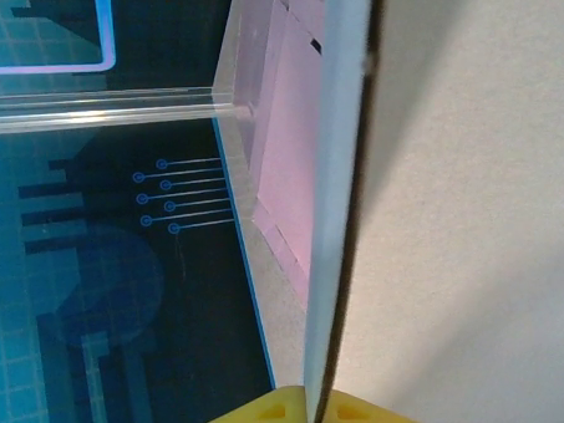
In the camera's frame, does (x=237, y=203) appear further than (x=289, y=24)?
Yes

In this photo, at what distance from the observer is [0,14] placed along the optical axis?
0.60m

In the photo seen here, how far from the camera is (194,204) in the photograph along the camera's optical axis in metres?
0.80

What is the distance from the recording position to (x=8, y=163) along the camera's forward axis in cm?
74.5

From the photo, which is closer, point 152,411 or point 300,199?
point 300,199

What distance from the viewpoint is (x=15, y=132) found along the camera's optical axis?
0.76m

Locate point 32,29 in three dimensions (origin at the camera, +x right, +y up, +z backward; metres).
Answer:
(-0.313, 0.229, -0.637)

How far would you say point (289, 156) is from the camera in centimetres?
42.1

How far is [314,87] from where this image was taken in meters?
0.36

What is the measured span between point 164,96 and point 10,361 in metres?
0.45

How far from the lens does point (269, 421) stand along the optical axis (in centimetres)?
7.5

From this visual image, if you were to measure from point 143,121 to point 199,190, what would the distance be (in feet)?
0.47

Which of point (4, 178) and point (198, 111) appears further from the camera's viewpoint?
point (198, 111)

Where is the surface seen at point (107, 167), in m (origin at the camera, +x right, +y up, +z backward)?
(-0.272, 0.068, -0.780)

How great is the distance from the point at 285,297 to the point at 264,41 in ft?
0.92

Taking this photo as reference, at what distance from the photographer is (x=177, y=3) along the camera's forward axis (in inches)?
25.28

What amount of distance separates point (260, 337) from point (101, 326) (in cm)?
23.0
